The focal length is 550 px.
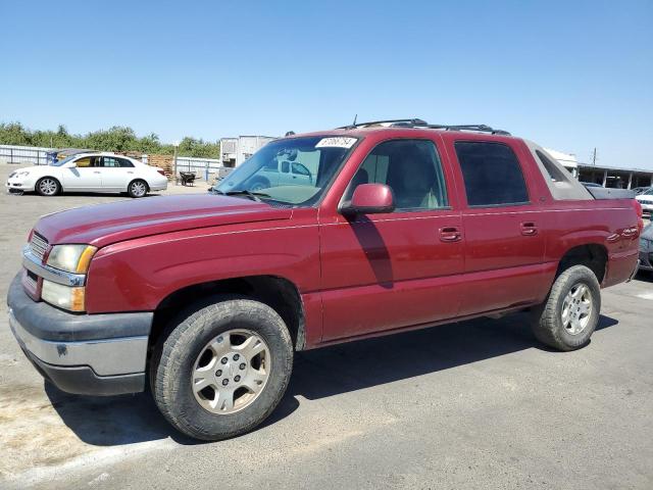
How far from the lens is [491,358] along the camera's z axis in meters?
4.91

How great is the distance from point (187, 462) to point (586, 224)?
12.9 feet

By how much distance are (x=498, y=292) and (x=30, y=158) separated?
140 feet

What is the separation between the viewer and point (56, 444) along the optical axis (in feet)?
10.2

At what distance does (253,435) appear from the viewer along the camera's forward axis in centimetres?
334

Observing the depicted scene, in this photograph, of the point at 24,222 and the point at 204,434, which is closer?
the point at 204,434

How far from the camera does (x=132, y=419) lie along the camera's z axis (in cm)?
348

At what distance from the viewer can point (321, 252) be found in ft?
11.2

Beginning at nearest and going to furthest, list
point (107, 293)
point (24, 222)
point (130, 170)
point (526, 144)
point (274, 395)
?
point (107, 293) → point (274, 395) → point (526, 144) → point (24, 222) → point (130, 170)

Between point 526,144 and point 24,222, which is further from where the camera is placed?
point 24,222

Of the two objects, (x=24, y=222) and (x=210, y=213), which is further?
(x=24, y=222)

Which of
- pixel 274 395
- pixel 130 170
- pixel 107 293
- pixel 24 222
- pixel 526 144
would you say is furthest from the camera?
pixel 130 170

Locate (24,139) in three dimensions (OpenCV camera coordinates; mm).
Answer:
(-32440, -11362, 58938)

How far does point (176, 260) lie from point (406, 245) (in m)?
1.58

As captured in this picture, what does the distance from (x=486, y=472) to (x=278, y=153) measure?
2.70 metres

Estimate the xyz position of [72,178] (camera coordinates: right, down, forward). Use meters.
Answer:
(-8.42, -2.22, 18.19)

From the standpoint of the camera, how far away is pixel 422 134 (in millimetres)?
4148

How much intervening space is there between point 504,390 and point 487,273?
2.95ft

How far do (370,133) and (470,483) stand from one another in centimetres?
232

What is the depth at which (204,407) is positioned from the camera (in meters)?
3.13

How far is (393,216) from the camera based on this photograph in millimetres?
3736

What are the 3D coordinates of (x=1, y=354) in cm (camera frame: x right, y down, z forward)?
(-261, 88, 441)

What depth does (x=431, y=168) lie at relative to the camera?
4.12 meters
